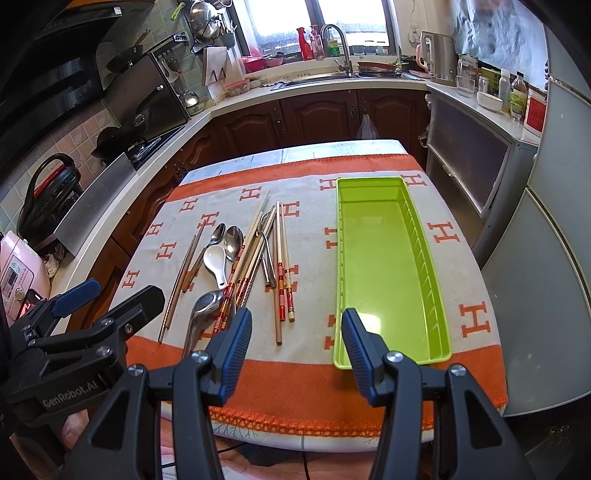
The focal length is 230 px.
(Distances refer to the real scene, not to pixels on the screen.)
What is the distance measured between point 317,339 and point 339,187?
251 millimetres

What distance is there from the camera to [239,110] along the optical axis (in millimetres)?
915

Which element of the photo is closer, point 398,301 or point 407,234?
point 398,301

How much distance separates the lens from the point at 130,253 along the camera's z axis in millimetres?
515

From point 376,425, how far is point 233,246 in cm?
32.6

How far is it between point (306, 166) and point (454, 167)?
26.83 inches

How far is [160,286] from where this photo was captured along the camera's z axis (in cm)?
36.1

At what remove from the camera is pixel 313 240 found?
0.353 metres

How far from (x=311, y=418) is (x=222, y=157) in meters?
1.174

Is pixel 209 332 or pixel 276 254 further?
pixel 276 254

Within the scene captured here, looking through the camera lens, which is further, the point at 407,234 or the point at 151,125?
the point at 151,125

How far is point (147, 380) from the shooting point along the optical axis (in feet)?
0.208

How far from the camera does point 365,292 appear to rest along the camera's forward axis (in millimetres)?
278

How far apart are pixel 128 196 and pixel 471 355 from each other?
0.790m

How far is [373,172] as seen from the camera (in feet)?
1.449

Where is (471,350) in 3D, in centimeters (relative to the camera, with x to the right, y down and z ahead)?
(21.0, 11.5, 19.1)

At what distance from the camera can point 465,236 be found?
2.358 feet

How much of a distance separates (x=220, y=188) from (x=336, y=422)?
0.535 metres

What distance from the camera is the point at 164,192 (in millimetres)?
665

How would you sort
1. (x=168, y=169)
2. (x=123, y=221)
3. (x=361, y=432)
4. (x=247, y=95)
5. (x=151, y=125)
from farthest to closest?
(x=247, y=95), (x=151, y=125), (x=168, y=169), (x=123, y=221), (x=361, y=432)

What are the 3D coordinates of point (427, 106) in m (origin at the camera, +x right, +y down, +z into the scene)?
(0.652, -0.733, 0.798)

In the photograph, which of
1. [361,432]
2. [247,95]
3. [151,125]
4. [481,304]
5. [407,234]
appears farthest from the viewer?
[247,95]

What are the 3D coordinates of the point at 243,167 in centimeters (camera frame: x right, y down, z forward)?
(-14.4, -24.4, 58.3)
